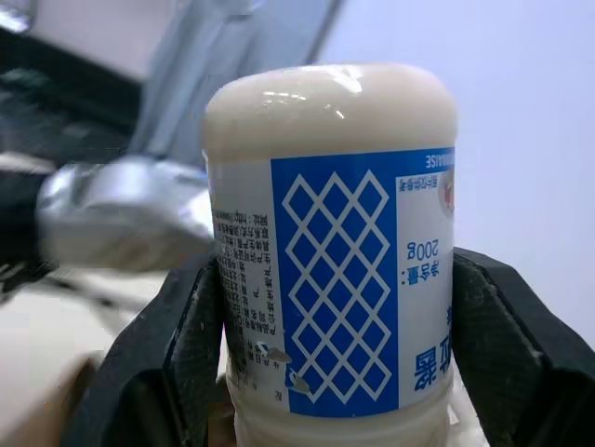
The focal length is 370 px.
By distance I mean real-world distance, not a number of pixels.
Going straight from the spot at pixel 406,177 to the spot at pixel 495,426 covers 5.2 centimeters.
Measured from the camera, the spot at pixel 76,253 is 20.6 centimeters away.
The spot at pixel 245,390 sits 8.3 centimeters from the camera.
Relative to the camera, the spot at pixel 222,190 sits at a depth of 7.6 centimeters.
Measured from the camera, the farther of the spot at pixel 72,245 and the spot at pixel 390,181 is the spot at pixel 72,245.
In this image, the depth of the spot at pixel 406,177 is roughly 6.7 centimeters.
